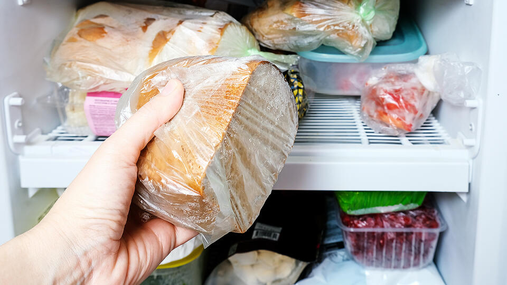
[request] What distance separates the blue plastic lid from the camera, in m? Tell me briefly.
[reply] Looks like 0.944 m.
[request] Tell me which of the plastic container at (x=354, y=72) and the point at (x=44, y=149) is more distant from the lens. Tell me briefly.
[reply] Farther: the plastic container at (x=354, y=72)
[request] How much distance separates the camera from the point at (x=350, y=162), in m? Tell me briefly.
[reply] That's 0.802 m.
[request] Tell me the distance from the viewpoint to the point at (x=384, y=226). Measure in m. Tell me briefly.
[reply] 0.912 m or so.
[request] what is distance of the point at (x=394, y=49) to the camera
Measure in m. Tell me briefly.
[reply] Depth: 0.946 m.
